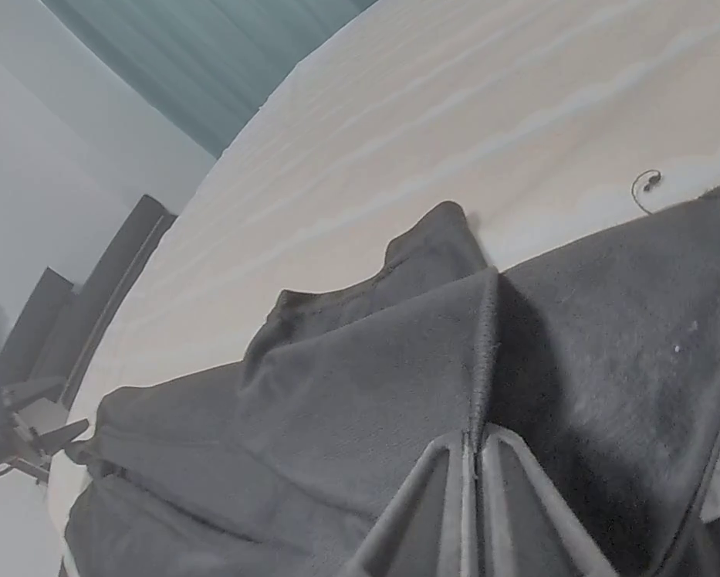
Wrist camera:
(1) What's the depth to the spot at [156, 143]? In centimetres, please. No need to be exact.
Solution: Roughly 226 cm from the viewpoint.
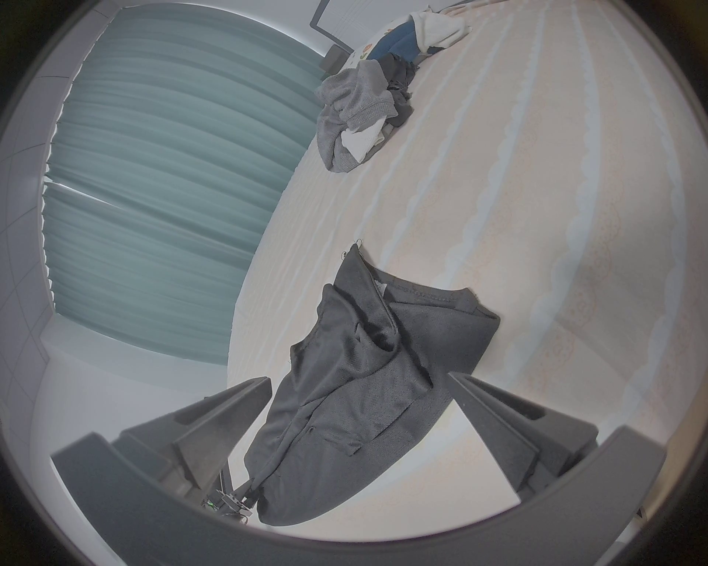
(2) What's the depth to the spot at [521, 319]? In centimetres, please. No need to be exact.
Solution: Roughly 9 cm from the viewpoint.
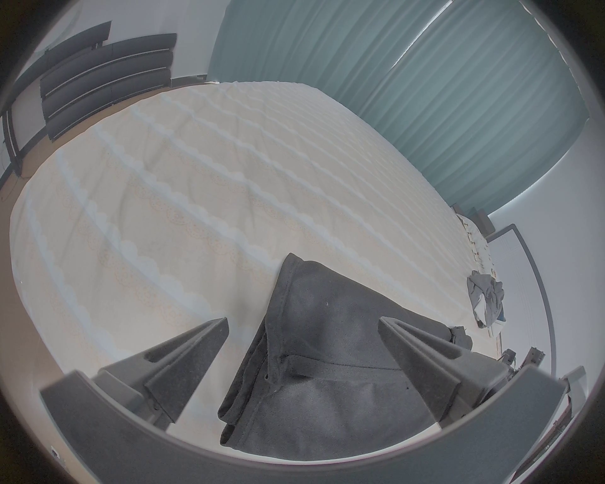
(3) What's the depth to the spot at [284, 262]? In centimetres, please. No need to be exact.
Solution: Roughly 17 cm from the viewpoint.
